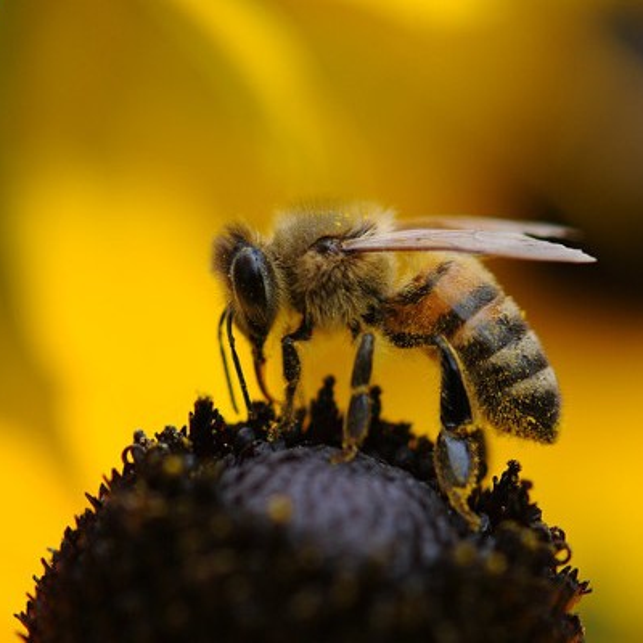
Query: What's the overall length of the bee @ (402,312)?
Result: 0.5in.
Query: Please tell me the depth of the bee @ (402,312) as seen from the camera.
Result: 3.5in.
